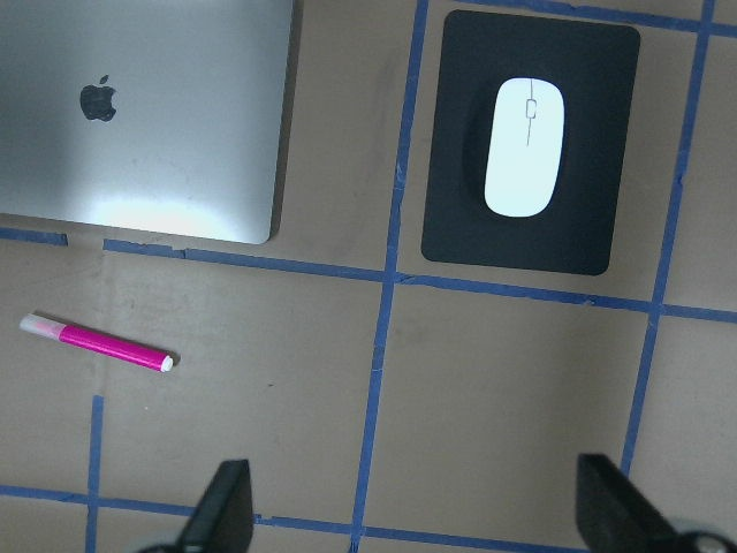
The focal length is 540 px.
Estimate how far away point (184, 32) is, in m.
0.437
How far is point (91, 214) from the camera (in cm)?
45.4
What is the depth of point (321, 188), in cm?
45.9
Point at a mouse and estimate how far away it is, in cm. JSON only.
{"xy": [523, 161], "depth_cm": 43.5}
